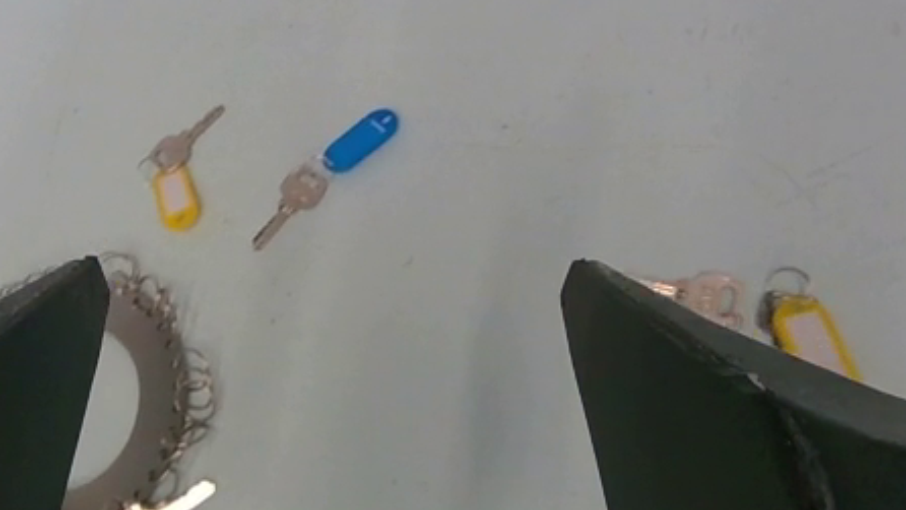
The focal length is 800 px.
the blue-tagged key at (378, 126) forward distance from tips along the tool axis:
22.0 centimetres.
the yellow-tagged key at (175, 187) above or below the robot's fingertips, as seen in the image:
Above.
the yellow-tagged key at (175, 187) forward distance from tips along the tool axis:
21.0 centimetres.
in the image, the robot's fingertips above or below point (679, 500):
Above.
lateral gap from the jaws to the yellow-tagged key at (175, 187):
9.4 centimetres to the left.
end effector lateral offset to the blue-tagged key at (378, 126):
2.2 centimetres to the right.
